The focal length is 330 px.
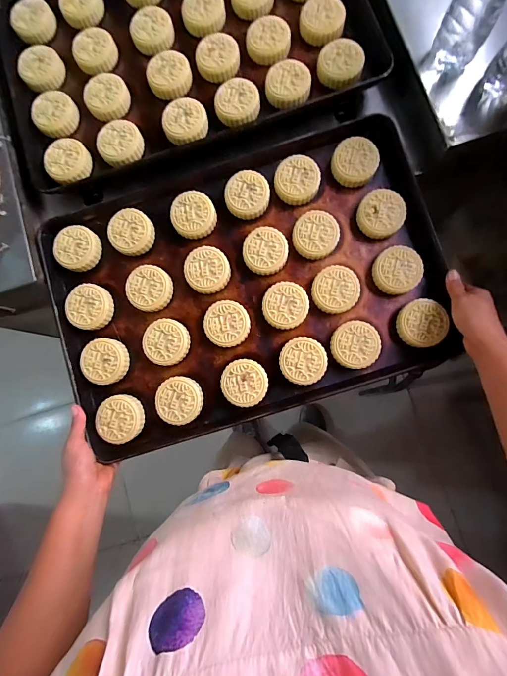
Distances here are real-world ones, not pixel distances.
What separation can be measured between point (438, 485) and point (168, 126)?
146.6 cm

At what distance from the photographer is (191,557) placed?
0.249m

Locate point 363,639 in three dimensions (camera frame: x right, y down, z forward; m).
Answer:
(0.063, 0.172, 0.186)

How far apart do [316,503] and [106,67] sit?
736 millimetres

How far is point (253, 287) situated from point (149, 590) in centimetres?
40.3

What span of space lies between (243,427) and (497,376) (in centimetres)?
97.4

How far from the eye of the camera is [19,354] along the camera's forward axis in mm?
1729

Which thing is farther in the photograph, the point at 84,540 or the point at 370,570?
the point at 84,540

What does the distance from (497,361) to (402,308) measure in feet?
0.494

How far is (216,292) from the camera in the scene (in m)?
0.532

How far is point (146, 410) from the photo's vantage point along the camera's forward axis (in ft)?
1.718

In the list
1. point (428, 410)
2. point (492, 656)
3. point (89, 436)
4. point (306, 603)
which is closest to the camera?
point (492, 656)

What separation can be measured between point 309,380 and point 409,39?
54.8 cm

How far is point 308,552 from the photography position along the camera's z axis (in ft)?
0.792

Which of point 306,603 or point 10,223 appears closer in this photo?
point 306,603

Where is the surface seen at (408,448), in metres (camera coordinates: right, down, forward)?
(0.632, 0.449, 1.331)

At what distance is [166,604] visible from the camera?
0.723ft

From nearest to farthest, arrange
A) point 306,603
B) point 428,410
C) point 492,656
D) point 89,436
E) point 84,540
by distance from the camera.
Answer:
1. point 492,656
2. point 306,603
3. point 84,540
4. point 89,436
5. point 428,410

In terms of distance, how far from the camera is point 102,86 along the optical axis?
0.535m

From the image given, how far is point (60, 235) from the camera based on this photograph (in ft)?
1.737

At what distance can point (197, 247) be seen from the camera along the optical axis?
0.519 m

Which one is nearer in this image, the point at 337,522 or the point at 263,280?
the point at 337,522

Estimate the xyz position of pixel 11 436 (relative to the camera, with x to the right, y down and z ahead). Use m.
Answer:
(-1.214, 0.496, 1.640)
